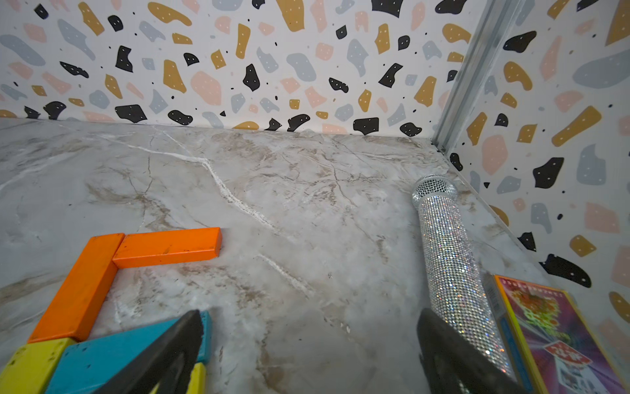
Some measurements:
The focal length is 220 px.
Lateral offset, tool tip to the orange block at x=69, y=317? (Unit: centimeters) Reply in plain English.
Relative to the jaws, the side-to-side position of the orange block at x=69, y=317 is 17.6 centimeters to the left.
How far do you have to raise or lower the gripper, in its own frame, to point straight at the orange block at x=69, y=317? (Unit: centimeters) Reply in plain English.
The TCP, moving up or down in the end effector's frame to center on the orange block at x=69, y=317, needs to go 5.8 centimeters down.
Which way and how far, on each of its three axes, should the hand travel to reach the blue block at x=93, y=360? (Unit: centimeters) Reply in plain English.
I can touch the blue block at x=93, y=360 with my fingertips by moving 14.2 centimeters to the left, 6.5 centimeters down and 2.0 centimeters forward.
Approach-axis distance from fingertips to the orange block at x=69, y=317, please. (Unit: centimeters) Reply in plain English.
Ignoring sideways offset, the orange block at x=69, y=317 is ahead of the fingertips along the approach axis by 4.2 centimeters.
